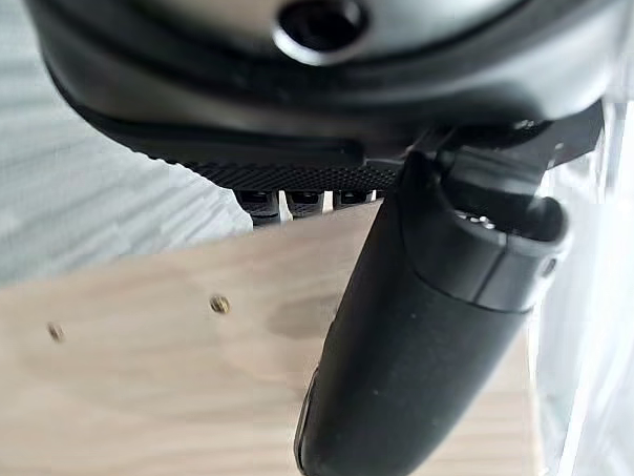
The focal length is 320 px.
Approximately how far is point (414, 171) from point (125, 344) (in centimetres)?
13.6

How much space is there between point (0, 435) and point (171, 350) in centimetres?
12.0

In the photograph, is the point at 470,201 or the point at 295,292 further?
the point at 295,292

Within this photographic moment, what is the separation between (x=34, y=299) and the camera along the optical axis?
0.467 feet

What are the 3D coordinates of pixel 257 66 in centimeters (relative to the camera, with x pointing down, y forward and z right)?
(-2.5, 4.8, -0.8)

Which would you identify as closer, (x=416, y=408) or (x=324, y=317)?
(x=416, y=408)

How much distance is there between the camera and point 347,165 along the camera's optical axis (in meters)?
0.06

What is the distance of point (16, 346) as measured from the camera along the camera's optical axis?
14.8cm

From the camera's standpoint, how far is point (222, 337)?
0.413 ft

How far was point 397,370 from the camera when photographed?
62 mm

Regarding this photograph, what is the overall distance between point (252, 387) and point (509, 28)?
13.4 cm

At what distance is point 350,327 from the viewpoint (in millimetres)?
69

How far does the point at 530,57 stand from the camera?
4.2 cm

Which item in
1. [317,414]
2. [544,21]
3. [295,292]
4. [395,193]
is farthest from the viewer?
[295,292]

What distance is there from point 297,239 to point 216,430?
0.304 feet

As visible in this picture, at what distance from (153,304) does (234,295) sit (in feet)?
0.11

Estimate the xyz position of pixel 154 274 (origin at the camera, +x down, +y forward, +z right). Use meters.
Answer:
(0.014, 0.126, -0.062)

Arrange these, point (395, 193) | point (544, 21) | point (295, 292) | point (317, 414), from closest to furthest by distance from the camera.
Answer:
point (544, 21) → point (395, 193) → point (317, 414) → point (295, 292)

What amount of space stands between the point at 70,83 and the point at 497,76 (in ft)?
0.23

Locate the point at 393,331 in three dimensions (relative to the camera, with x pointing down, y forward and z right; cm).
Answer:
(1.8, 6.0, 1.5)

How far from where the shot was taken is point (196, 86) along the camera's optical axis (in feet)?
0.17

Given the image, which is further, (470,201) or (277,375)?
(277,375)

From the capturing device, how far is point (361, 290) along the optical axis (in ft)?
0.21
